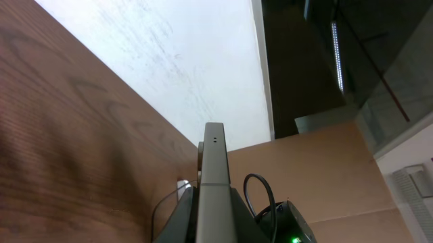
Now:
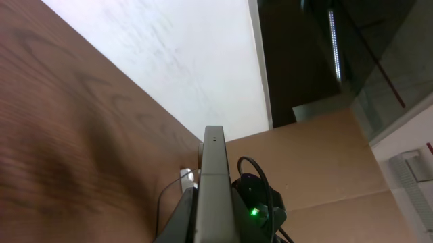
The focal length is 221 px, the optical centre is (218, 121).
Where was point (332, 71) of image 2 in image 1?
[336, 83]
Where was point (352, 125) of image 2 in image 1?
[356, 137]
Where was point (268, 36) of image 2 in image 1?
[271, 45]
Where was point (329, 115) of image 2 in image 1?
[332, 127]
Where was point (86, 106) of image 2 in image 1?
[77, 112]
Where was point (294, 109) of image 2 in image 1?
[296, 120]
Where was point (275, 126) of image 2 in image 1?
[276, 137]
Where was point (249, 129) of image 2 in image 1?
[251, 140]
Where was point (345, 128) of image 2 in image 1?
[349, 141]
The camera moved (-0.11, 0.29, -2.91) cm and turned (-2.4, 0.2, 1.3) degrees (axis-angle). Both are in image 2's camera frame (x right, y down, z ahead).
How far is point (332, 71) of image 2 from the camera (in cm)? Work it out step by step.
Match in image 1: (336, 83)
Lens distortion: small
With the camera's turn undone = (336, 83) rotated by (2.4, -0.2, -1.3) degrees = (335, 71)
Parallax in x = 335 − 332 = 3 px, too small to triangulate
Estimated depth ≈ 88.9 cm
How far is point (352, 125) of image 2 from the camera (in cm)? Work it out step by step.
Match in image 1: (356, 137)
Lens distortion: small
With the camera's turn undone = (356, 137) rotated by (2.4, -0.2, -1.3) degrees = (355, 125)
Parallax in x = 355 − 352 = 3 px, too small to triangulate
Estimated depth ≈ 104.0 cm
